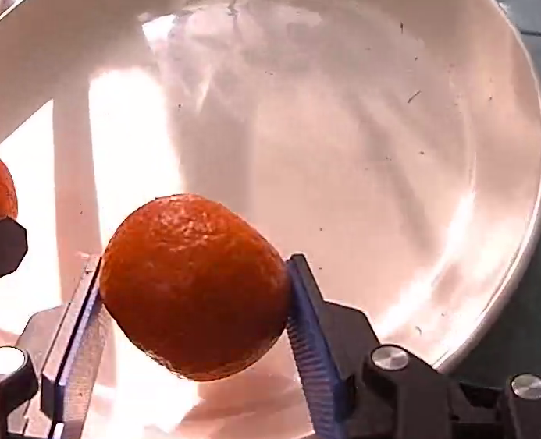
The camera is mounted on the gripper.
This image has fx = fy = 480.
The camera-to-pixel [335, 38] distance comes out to 19.8cm.
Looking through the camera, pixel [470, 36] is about 17.0cm away.
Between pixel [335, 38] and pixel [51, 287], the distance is 15.5cm.
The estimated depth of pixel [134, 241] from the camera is 10.0cm.
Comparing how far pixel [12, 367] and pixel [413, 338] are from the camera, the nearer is pixel [12, 367].
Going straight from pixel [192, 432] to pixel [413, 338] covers 6.4cm.
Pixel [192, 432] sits 12.2cm from the camera.
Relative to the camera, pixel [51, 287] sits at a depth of 16.1cm.
